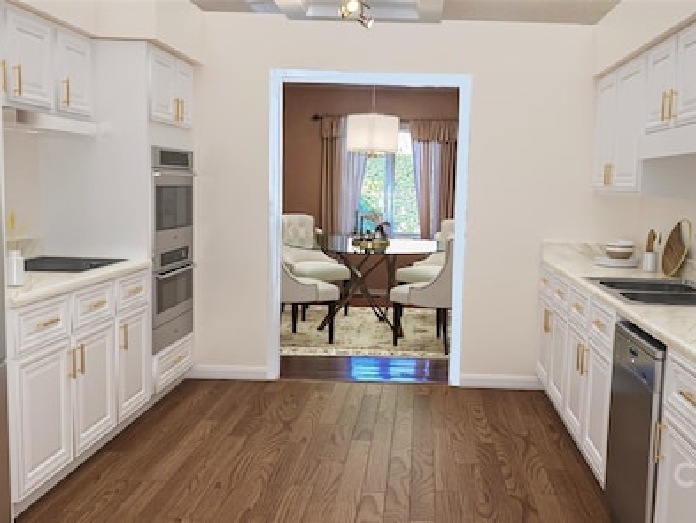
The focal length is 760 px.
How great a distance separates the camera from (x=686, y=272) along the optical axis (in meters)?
3.77

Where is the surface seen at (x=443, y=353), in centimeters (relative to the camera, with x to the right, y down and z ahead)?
(77, 74, 603)

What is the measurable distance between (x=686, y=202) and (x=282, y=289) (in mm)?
3356

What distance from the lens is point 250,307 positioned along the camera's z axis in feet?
16.7

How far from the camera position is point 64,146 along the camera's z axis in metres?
4.20

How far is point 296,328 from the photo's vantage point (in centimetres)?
691

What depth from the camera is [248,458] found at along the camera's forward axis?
375 cm

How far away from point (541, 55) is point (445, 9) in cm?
69

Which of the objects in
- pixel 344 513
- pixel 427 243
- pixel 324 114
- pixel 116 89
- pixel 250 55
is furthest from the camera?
pixel 324 114

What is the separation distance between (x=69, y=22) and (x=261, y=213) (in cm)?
169

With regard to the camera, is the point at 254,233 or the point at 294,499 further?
the point at 254,233

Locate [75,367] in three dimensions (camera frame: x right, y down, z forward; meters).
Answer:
(-1.18, 0.46, 3.42)

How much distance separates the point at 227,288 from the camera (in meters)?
5.09

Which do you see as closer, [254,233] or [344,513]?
[344,513]

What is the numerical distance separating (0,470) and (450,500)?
5.76 ft

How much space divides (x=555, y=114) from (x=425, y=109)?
12.5ft

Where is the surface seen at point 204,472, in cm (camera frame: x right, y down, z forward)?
(-66, 97, 357)

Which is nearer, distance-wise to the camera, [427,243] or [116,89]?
[116,89]

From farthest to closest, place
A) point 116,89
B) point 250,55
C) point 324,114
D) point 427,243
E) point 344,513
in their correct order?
point 324,114, point 427,243, point 250,55, point 116,89, point 344,513

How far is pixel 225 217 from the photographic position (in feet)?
16.5

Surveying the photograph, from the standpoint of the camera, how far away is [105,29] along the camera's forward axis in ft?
13.3

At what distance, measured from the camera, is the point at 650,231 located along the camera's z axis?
13.9ft

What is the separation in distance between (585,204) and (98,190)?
292cm
